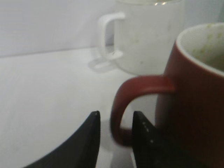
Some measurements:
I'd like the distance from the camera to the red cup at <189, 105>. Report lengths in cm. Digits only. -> 8.7
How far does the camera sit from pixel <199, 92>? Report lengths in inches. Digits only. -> 3.2
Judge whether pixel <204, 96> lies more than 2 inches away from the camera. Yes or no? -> yes
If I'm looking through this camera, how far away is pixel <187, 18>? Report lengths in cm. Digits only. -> 30.5
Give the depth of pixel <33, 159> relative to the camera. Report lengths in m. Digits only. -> 0.128
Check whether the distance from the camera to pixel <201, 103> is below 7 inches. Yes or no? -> yes
